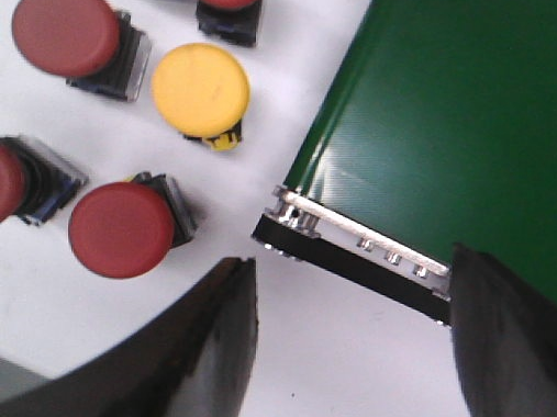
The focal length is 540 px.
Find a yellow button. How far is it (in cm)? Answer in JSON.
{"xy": [199, 80], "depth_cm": 21.7}
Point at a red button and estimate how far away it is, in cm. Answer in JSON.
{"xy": [64, 25], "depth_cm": 21.0}
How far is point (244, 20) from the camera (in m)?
0.26
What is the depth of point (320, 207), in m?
0.22
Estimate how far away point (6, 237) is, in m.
0.27
